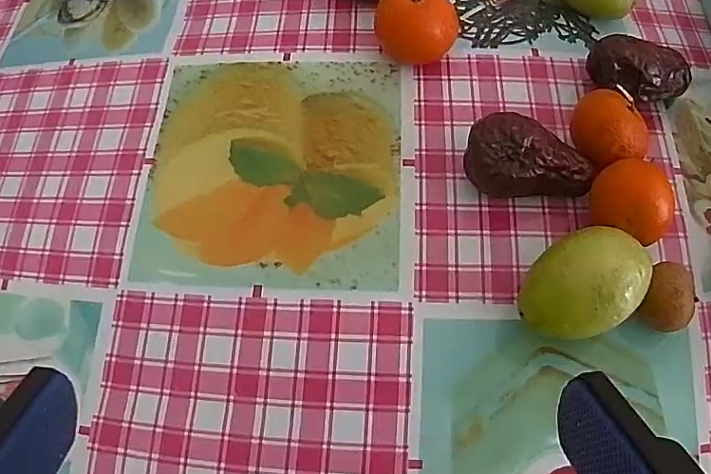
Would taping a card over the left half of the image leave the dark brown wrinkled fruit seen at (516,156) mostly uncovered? yes
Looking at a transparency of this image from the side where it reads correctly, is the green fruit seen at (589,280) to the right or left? right
